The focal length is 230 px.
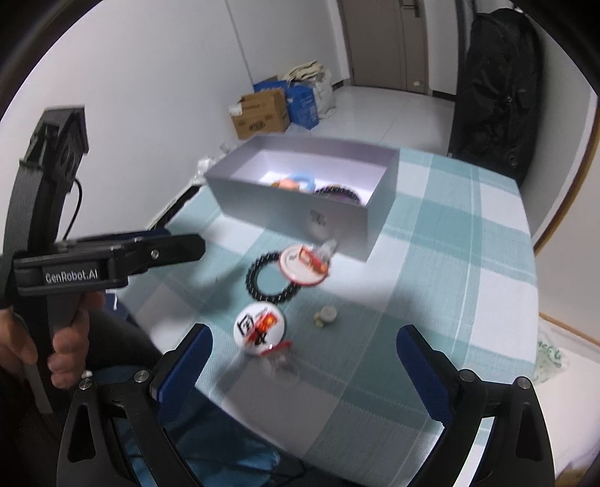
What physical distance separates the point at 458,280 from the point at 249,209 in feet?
0.69

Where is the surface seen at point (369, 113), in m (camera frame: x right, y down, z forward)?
(0.474, -1.080, 1.408)

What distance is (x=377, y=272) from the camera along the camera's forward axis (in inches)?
7.38

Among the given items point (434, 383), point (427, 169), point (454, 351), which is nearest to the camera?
point (434, 383)

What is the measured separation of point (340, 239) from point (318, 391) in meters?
0.12

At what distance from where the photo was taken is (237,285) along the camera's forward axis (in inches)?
8.07

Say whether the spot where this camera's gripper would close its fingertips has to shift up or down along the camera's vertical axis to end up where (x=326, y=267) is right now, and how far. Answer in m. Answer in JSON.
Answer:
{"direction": "up", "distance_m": 0.031}

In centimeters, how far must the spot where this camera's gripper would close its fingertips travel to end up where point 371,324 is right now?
5.9

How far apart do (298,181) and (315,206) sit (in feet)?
0.40

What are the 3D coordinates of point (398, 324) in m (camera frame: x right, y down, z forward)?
(0.069, 0.048, 0.157)

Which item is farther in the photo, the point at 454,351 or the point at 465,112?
the point at 465,112

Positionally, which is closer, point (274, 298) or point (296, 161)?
point (274, 298)

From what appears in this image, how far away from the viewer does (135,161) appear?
73.6cm

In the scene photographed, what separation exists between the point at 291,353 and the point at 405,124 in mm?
1589

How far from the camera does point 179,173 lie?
96.3 centimetres

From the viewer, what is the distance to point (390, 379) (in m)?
0.13

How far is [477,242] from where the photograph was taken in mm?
182

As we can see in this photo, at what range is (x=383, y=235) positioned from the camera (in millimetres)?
209

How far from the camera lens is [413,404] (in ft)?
0.39

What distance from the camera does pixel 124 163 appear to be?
0.69 metres

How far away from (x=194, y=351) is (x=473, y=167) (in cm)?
37.9

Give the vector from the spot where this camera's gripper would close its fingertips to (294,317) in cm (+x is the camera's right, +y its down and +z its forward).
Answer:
(-1.0, 0.8, 4.8)

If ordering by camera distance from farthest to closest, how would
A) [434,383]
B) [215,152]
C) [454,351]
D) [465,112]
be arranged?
[215,152] → [465,112] → [454,351] → [434,383]

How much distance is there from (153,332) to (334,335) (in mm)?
175

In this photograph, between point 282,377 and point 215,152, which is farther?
point 215,152

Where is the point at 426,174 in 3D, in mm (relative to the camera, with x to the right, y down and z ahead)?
(157, -111, 257)

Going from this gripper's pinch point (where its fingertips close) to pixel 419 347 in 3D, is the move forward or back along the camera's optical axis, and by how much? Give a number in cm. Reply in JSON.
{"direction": "back", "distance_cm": 4.8}
